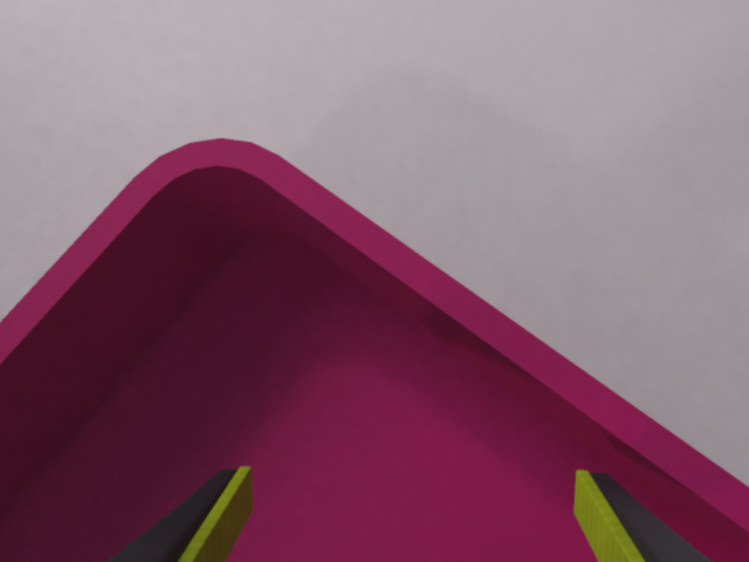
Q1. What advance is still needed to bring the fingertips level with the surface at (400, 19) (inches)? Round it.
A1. I'd say 4 inches.

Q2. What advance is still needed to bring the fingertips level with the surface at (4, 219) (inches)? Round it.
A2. I'd say 3 inches.

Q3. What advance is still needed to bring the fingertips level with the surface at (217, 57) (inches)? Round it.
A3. I'd say 4 inches.

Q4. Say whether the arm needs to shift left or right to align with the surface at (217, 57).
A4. Left, as far as I can tell.

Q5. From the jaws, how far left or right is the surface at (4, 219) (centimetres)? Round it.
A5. About 14 centimetres left, I think.

